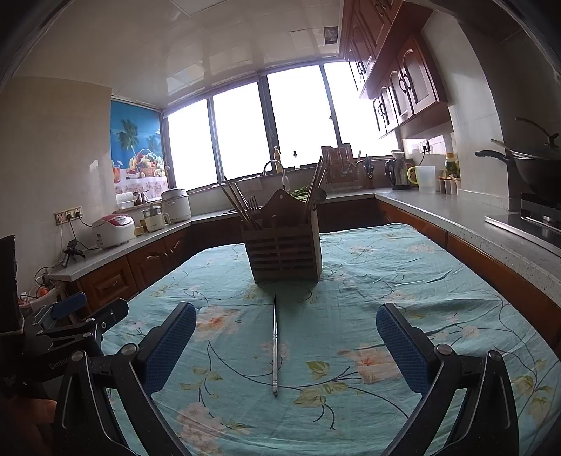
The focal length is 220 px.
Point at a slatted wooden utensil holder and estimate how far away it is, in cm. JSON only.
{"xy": [285, 250], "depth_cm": 39.4}
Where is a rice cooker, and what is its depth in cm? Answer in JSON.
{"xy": [114, 230], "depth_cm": 100.4}
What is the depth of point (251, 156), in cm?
201.2
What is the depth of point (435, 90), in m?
0.569
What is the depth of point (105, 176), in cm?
125.7
